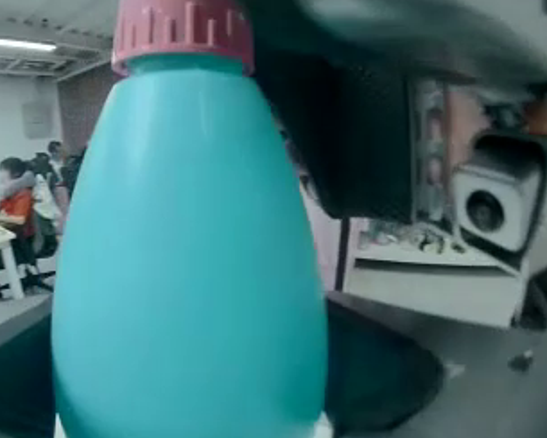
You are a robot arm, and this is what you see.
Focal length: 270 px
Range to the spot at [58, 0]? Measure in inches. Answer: 67.6 inches
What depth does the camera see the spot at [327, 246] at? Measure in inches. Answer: 53.9 inches
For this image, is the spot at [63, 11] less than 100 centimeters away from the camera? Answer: No
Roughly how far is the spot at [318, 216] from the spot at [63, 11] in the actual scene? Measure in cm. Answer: 365.1 centimeters
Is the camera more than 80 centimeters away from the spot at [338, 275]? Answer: Yes
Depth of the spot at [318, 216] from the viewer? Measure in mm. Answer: 1269 millimeters
